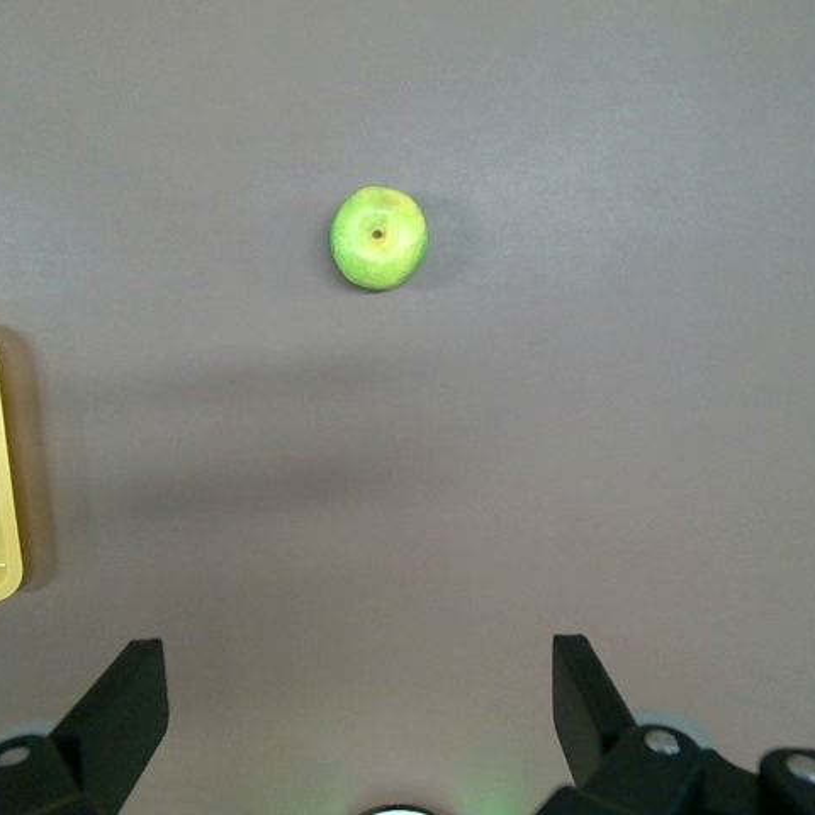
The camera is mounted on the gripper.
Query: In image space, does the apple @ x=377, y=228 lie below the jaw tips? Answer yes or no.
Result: No
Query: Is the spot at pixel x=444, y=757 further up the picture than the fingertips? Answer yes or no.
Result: No
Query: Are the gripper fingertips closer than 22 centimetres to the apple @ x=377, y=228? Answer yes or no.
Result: No
